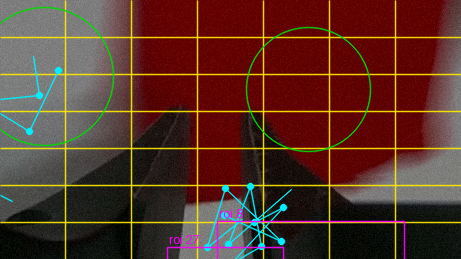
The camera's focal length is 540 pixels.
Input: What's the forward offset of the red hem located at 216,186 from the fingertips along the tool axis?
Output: 18 millimetres.
